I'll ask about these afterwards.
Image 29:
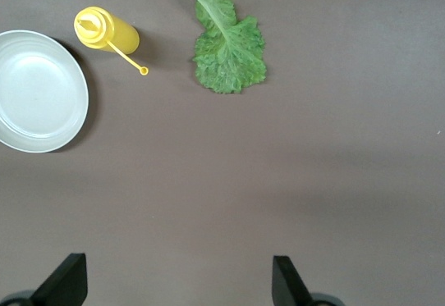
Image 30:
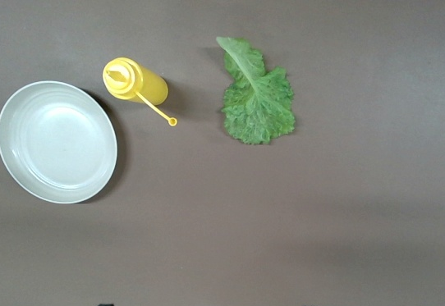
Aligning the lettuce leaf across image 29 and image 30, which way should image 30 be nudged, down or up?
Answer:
up
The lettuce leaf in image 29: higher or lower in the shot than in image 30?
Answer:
higher
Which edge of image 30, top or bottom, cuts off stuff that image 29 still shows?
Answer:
bottom
